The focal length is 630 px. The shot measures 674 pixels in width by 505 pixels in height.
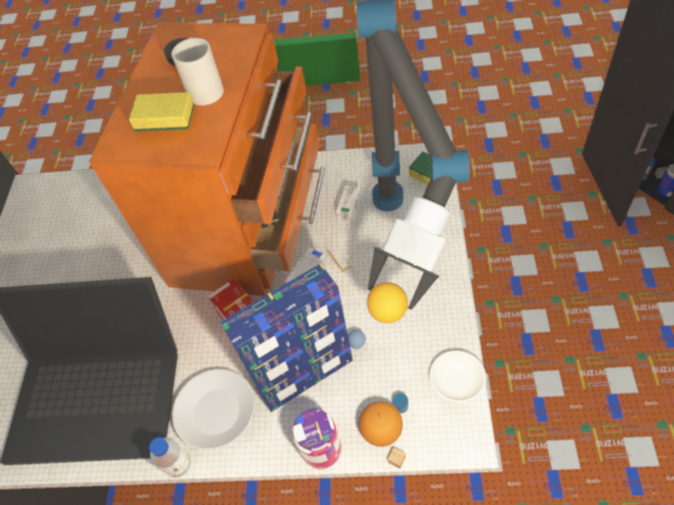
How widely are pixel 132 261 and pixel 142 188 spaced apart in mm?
402

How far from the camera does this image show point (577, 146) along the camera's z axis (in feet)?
8.86

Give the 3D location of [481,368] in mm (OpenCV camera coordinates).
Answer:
(276, 221, 1211)

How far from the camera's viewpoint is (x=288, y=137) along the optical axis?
125.0 centimetres

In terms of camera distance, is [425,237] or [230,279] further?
[230,279]

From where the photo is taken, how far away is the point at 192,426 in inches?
48.40

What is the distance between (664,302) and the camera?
2.26 meters

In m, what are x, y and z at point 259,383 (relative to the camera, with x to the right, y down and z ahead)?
(-0.138, 0.232, 1.121)

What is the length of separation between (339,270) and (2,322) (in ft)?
2.50

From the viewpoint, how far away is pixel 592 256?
2.39 m

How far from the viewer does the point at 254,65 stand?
119.5cm

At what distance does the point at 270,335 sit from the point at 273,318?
3.1 cm

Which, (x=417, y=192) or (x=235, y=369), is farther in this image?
(x=417, y=192)

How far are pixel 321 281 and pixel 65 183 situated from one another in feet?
3.05

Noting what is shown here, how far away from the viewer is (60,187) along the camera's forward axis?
1635mm

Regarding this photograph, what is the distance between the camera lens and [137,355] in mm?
1323

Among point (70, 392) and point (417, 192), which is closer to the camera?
point (70, 392)

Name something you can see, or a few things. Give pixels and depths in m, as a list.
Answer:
- bottle (169, 457): 1.117 m
- mug (198, 71): 1.077 m
- ball (356, 339): 1.264 m
- block (397, 458): 1.137 m
